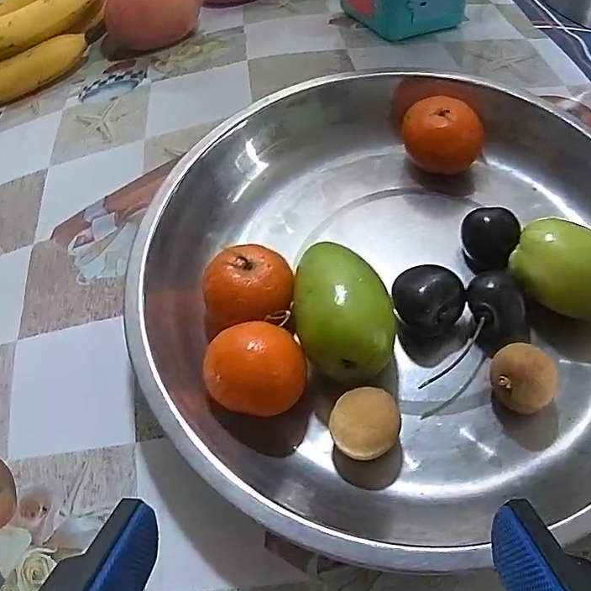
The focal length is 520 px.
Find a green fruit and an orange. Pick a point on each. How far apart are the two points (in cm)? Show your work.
Green fruit: at (563, 264), depth: about 18.0 cm
Orange: at (255, 370), depth: about 17.4 cm
Gap in the image plane: about 12.3 cm
Depth gap = 18.0 - 17.4 = 0.6 cm
Total distance = sqrt(gap in the image plane^2 + depth gap^2) = sqrt(12.3^2 + 0.6^2) = 12.3 cm
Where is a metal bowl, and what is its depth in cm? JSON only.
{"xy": [311, 165], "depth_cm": 24.5}
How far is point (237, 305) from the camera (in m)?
0.19
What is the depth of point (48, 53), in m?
0.30
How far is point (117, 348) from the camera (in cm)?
21.7
